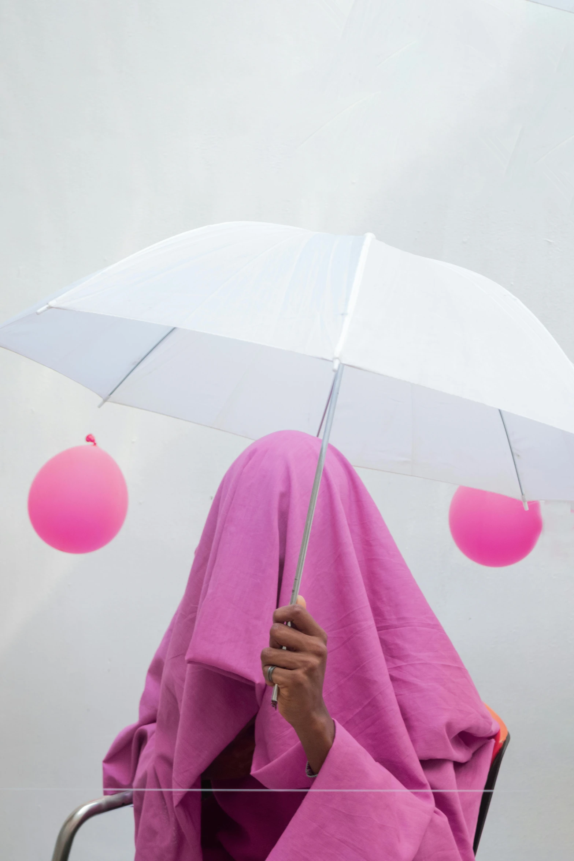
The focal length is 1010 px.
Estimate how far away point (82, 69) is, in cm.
164.1
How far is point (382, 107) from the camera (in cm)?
174.0
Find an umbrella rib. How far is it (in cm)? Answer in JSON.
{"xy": [515, 462], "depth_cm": 159.9}
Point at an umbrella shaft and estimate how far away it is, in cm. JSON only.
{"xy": [312, 500], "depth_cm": 125.6}
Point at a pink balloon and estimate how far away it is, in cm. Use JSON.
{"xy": [78, 499], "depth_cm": 165.1}
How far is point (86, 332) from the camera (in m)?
1.528
